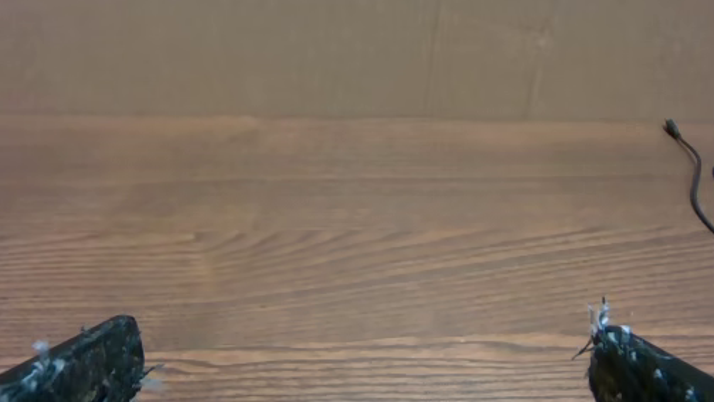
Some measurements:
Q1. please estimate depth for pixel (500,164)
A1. 52.5 cm

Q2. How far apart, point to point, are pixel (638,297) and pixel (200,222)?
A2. 36.3 cm

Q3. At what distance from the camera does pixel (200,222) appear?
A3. 41.0 cm

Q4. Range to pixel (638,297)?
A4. 34.9 cm

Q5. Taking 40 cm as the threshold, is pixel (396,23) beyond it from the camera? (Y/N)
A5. Y

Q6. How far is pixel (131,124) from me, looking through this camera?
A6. 57.4 cm

